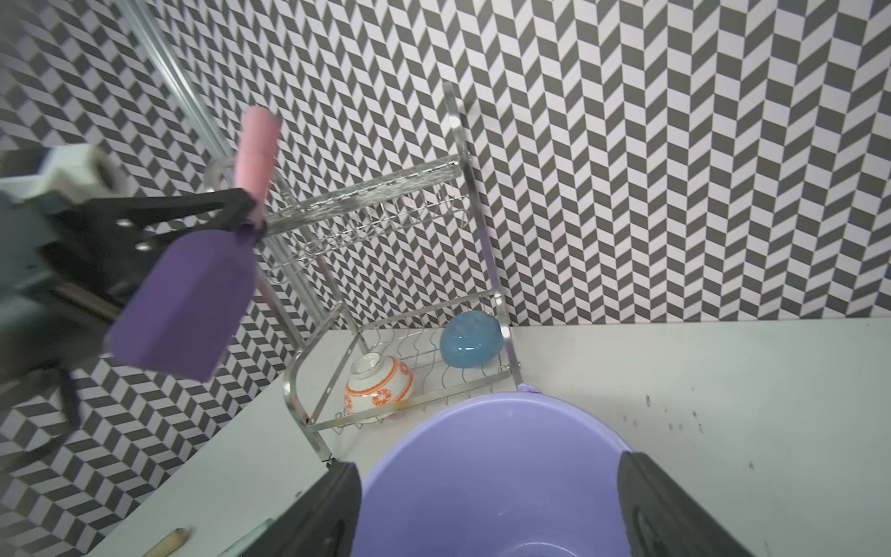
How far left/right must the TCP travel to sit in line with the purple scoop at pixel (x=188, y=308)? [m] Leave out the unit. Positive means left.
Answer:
0.163
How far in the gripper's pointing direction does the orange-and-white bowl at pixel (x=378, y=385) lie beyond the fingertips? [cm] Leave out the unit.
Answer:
28.7
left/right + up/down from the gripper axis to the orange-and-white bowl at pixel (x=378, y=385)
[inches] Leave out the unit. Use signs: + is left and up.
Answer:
5.4, -9.1
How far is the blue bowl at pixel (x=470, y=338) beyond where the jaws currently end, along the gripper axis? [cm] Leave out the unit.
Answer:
35.2
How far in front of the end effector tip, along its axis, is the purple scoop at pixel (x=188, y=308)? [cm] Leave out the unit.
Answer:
9.0
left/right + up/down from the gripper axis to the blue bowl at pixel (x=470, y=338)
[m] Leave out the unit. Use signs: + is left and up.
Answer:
0.002, -0.195
